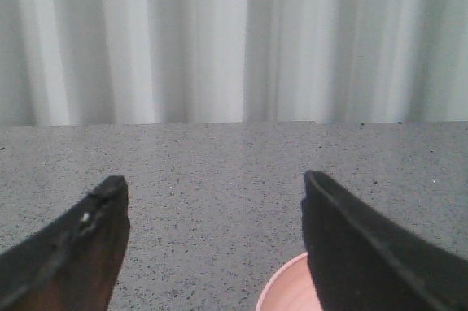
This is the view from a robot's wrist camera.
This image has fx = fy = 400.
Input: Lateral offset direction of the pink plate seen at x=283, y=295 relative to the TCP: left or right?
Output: right
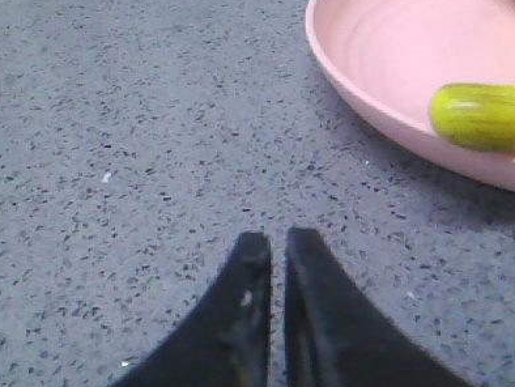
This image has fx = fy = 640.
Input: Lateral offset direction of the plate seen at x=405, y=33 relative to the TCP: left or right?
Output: right
